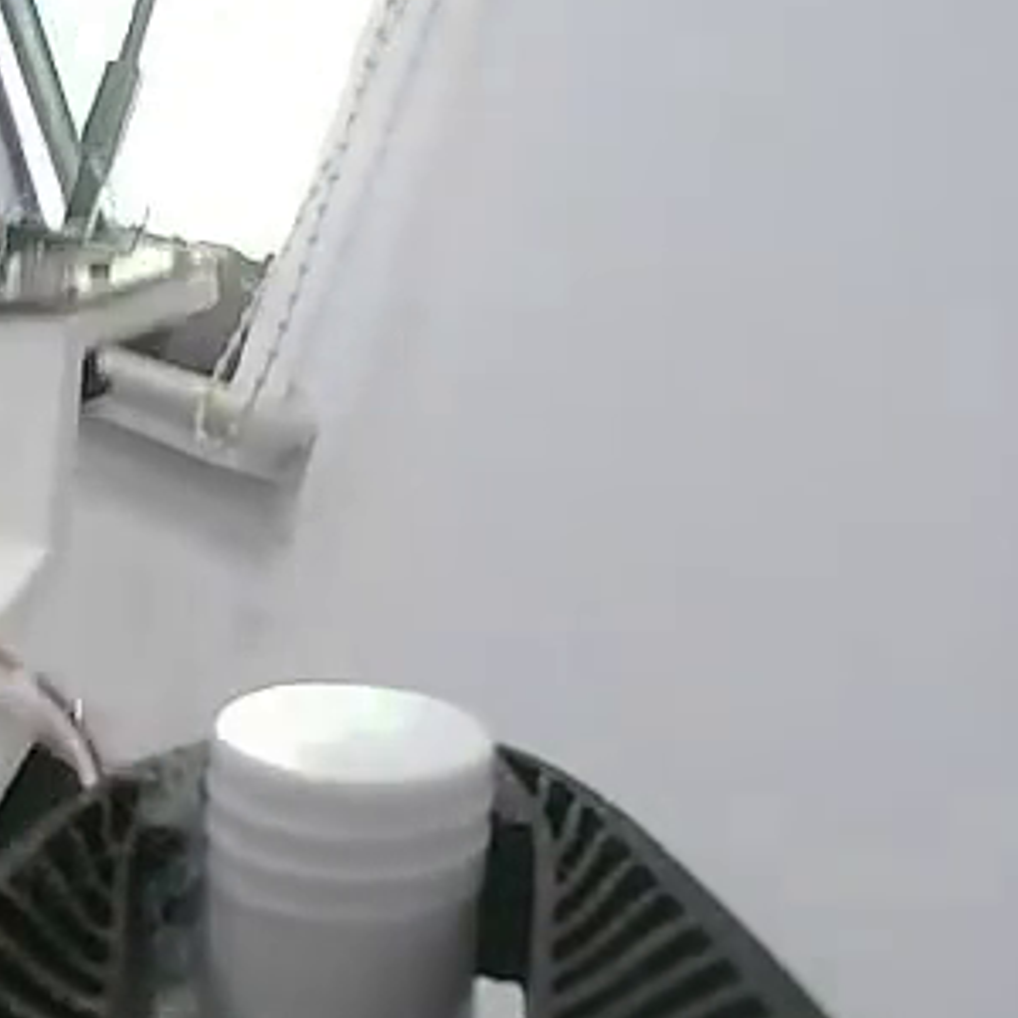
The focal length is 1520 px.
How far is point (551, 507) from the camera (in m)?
0.593
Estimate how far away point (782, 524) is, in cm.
53.1
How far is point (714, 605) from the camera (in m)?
0.544
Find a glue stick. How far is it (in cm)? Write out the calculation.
Pixel: (347, 792)
Edge pixels: (201, 982), (469, 988)
Size in pixels = √((469 − 201)² + (988 − 982)²) = 268 px
Physical size ≈ 2.0 cm
Distance from the camera = focal length × physical size ÷ size in pixels = 1520 × 2.0 ÷ 268 = 11.3 cm
